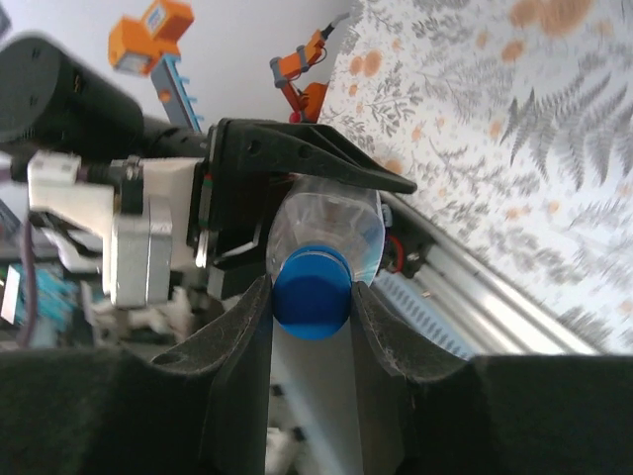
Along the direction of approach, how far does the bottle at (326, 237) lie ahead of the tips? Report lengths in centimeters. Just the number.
3.3
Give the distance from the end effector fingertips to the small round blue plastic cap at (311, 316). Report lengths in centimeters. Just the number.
4.7
